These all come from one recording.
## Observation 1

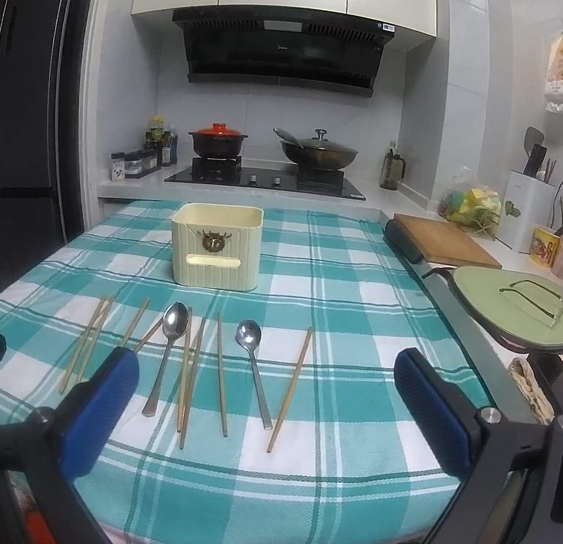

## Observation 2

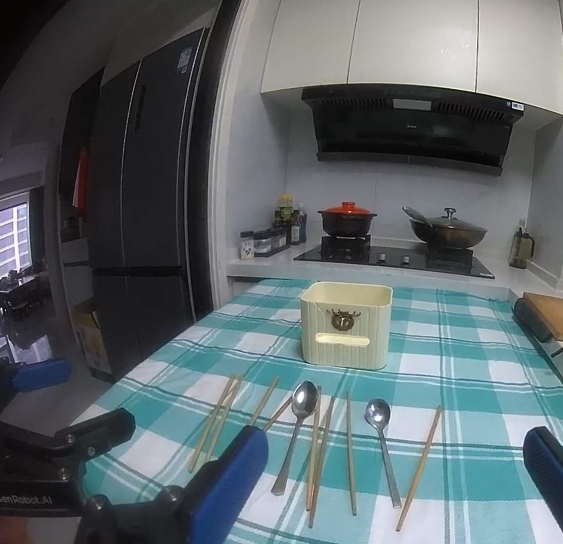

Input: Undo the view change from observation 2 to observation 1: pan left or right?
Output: left
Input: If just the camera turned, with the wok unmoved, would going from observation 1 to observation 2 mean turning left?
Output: yes
